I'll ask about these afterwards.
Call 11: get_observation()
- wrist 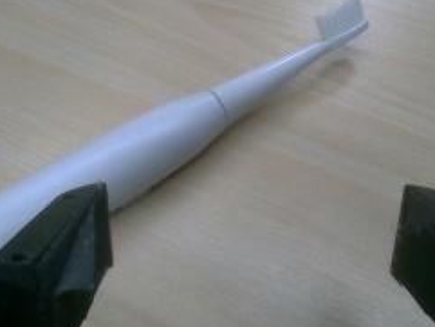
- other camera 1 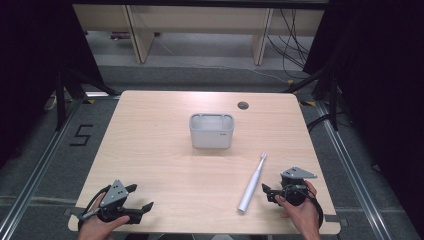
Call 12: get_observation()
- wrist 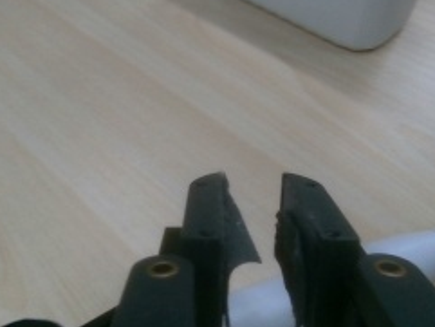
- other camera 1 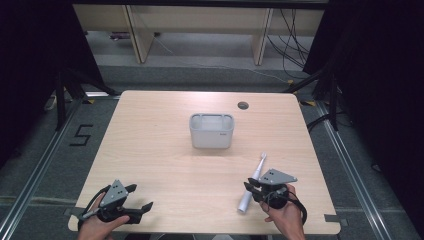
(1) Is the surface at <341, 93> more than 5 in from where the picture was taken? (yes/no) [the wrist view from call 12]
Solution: Yes
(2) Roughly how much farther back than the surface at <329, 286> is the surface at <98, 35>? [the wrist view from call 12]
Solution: Just about 7.4 in.
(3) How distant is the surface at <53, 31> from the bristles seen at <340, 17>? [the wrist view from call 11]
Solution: I'd say 5.4 in.
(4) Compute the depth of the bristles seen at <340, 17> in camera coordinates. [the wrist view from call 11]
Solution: Its depth is about 6.6 in.
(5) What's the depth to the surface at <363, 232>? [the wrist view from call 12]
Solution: Close to 6.9 in.
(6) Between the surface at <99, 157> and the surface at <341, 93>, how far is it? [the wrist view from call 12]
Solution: ~5.5 in
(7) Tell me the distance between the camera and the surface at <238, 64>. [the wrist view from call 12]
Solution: It's 9.6 in away.
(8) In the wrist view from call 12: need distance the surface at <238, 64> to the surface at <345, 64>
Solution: Around 2.6 in, point to point.
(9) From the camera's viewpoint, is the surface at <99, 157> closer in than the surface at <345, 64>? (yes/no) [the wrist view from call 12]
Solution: Yes
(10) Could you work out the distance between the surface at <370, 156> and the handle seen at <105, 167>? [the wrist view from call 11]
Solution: About 4.0 in, straight-line.
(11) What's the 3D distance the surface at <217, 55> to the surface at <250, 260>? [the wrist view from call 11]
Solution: About 3.9 in apart.
